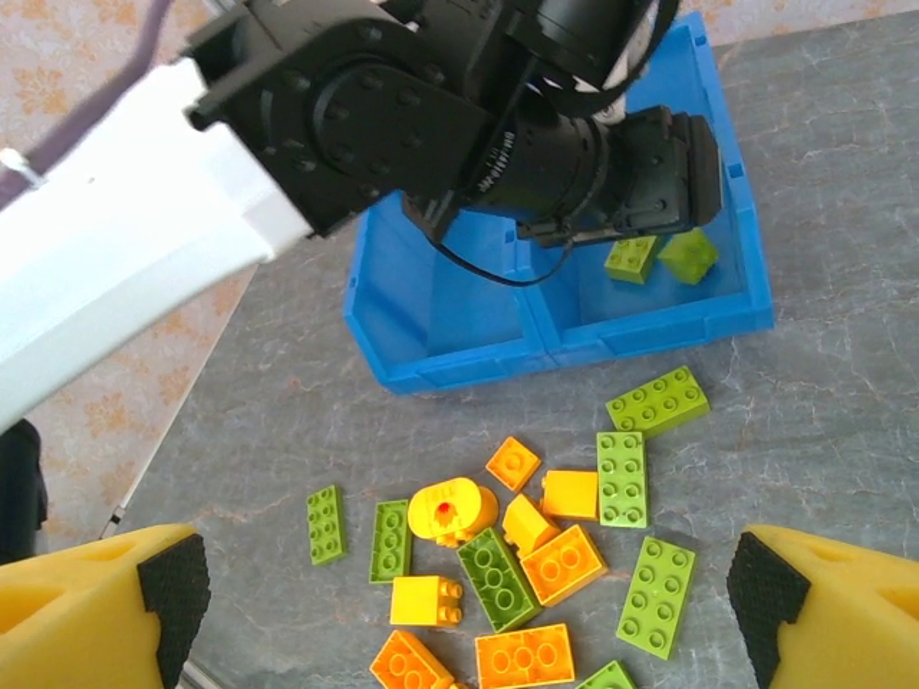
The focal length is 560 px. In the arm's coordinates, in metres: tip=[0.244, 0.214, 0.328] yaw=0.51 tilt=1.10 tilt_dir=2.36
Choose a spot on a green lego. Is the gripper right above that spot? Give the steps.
Green lego: pixel (671, 401)
Spot straight below the gripper: (721, 657)
Error right in the picture ≈ 0.005 m, ignoring height (the point only appears left of the landing spot because of the viewpoint)
Error up in the picture ≈ 0.155 m
Picture right, in the arm's axes = (cos(yaw), sin(yaw)) = (cos(0.51), sin(0.51)) = (0.873, 0.488)
Picture up, in the arm's axes = (-sin(yaw), cos(yaw)) = (-0.488, 0.873)
Move = error right × picture right + error up × picture up = 0.005 × (0.873, 0.488) + 0.155 × (-0.488, 0.873) = (-0.071, 0.138) m
New position = tip + move = (0.244, 0.214) + (-0.071, 0.138) = (0.173, 0.352) m
Distance to move = √((-0.071)² + 0.138²) = 0.155 m
Lined up (within 0.02 m)? 0.155 ≥ 0.02, so no
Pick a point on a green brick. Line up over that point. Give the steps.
Green brick: pixel (662, 577)
Spot straight below the gripper: (721, 657)
Error right in the picture ≈ -0.022 m
Error up in the picture ≈ 0.043 m
Picture right, in the arm's axes = (cos(yaw), sin(yaw)) = (cos(0.51), sin(0.51)) = (0.873, 0.488)
Picture up, in the arm's axes = (-sin(yaw), cos(yaw)) = (-0.488, 0.873)
Move = error right × picture right + error up × picture up = -0.022 × (0.873, 0.488) + 0.043 × (-0.488, 0.873) = (-0.040, 0.027) m
New position = tip + move = (0.244, 0.214) + (-0.040, 0.027) = (0.204, 0.241) m
Distance to move = √((-0.040)² + 0.027²) = 0.048 m
Lined up to begin with (within 0.02 m)? 0.048 ≥ 0.02, so no
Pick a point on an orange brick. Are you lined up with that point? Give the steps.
Orange brick: pixel (566, 563)
Spot straight below the gripper: (721, 657)
Error right in the picture ≈ -0.082 m
Error up in the picture ≈ 0.056 m
Picture right, in the arm's axes = (cos(yaw), sin(yaw)) = (cos(0.51), sin(0.51)) = (0.873, 0.488)
Picture up, in the arm's axes = (-sin(yaw), cos(yaw)) = (-0.488, 0.873)
Move = error right × picture right + error up × picture up = -0.082 × (0.873, 0.488) + 0.056 × (-0.488, 0.873) = (-0.099, 0.009) m
New position = tip + move = (0.244, 0.214) + (-0.099, 0.009) = (0.145, 0.223) m
Distance to move = √((-0.099)² + 0.009²) = 0.099 m
Lined up (within 0.02 m)? 0.099 ≥ 0.02, so no
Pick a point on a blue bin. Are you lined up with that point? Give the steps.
Blue bin: pixel (457, 330)
Spot straight below the gripper: (721, 657)
Error right in the picture ≈ -0.172 m
Error up in the picture ≈ 0.276 m
Picture right, in the arm's axes = (cos(yaw), sin(yaw)) = (cos(0.51), sin(0.51)) = (0.873, 0.488)
Picture up, in the arm's axes = (-sin(yaw), cos(yaw)) = (-0.488, 0.873)
Move = error right × picture right + error up × picture up = -0.172 × (0.873, 0.488) + 0.276 × (-0.488, 0.873) = (-0.285, 0.157) m
New position = tip + move = (0.244, 0.214) + (-0.285, 0.157) = (-0.041, 0.371) m
Distance to move = √((-0.285)² + 0.157²) = 0.325 m
Lined up (within 0.02 m)? 0.325 ≥ 0.02, so no
